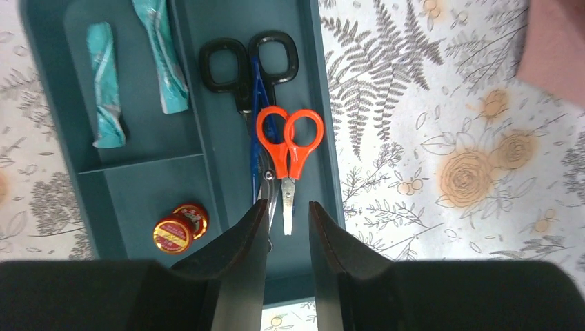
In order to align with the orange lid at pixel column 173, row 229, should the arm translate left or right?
Relative to the end effector, the orange lid at pixel column 173, row 229 falls on the left.
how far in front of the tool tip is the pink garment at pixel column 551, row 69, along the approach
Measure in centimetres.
The axial distance from the jaws to the pink garment at pixel column 551, row 69 is 10.1 centimetres.
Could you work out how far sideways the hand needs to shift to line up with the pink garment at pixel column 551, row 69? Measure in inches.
The side offset from the fingertips to the pink garment at pixel column 551, row 69 works out to 7.1 inches right.
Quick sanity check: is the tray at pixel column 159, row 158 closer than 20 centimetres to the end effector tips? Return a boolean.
True
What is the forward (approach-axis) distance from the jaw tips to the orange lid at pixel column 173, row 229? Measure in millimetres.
Along where the gripper points, the separation between its tips and the orange lid at pixel column 173, row 229 is 11 millimetres.
